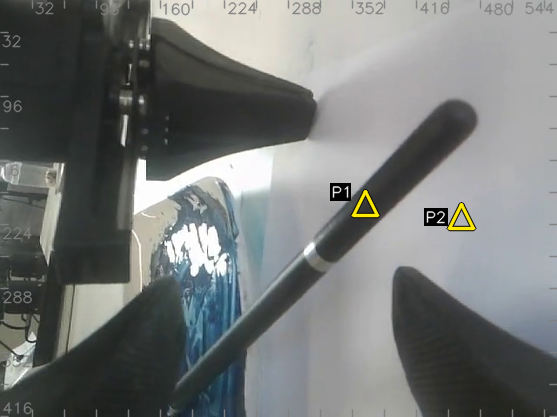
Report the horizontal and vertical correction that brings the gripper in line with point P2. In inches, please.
right 2.1in, up 0.8in

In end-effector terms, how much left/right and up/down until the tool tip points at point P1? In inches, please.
right 0.8in, up 1.3in

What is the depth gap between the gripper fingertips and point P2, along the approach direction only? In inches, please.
0.6in

